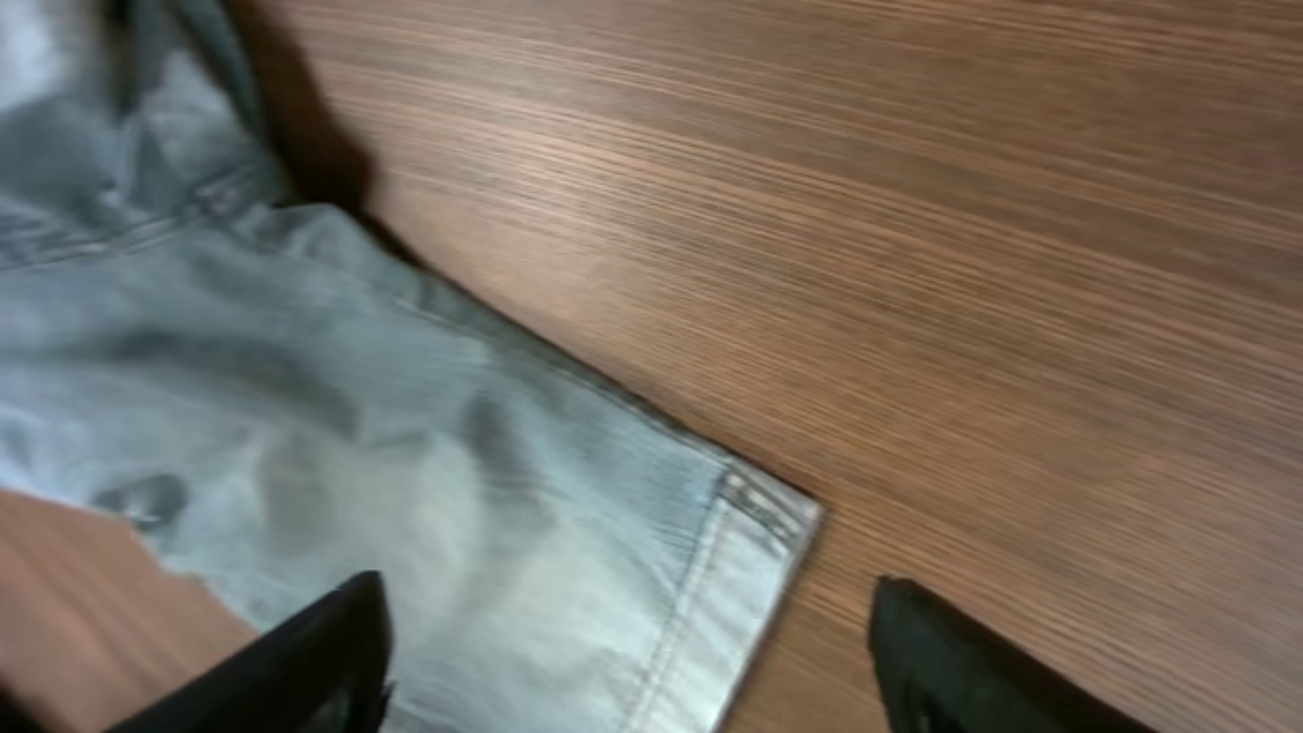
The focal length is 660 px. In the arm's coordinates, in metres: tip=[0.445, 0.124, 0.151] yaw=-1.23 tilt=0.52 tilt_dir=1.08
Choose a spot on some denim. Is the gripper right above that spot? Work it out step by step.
Denim: pixel (273, 398)
Going straight down, the gripper lands at: (803, 440)
Error right in the picture: about -0.263 m
Error up in the picture: about 0.005 m
Picture right, in the arm's axes = (cos(yaw), sin(yaw)) = (cos(-1.23), sin(-1.23)) = (0.334, -0.942)
Picture up, in the arm's axes = (-sin(yaw), cos(yaw)) = (0.942, 0.334)
Move = error right * picture right + error up * picture up = -0.263 * (0.334, -0.942) + 0.005 * (0.942, 0.334) = (-0.083, 0.249) m
Target = tip + move = (0.445, 0.124) + (-0.083, 0.249) = (0.362, 0.373) m
Distance to move = sqrt((-0.083)^2 + 0.249^2) = 0.262 m
Lined up (within 0.02 m)? 0.262 >= 0.02, so no
